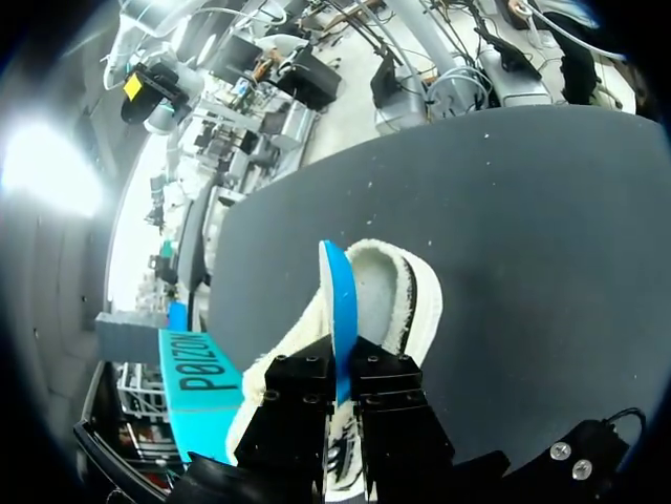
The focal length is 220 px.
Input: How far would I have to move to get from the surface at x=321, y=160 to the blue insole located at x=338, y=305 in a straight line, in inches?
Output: 10.1
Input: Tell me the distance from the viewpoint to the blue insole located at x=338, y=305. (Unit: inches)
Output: 3.8
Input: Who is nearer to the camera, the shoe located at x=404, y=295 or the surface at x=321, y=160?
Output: shoe located at x=404, y=295
